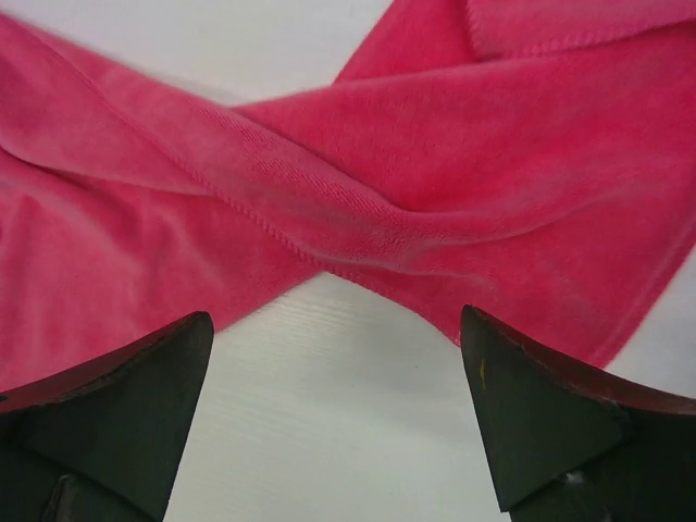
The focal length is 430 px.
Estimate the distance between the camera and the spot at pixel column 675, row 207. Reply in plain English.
I'd estimate 0.180 m.
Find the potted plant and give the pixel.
I'd need a view that shows the potted plant, and this one doesn't.
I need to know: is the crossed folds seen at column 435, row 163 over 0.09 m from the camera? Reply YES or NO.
YES
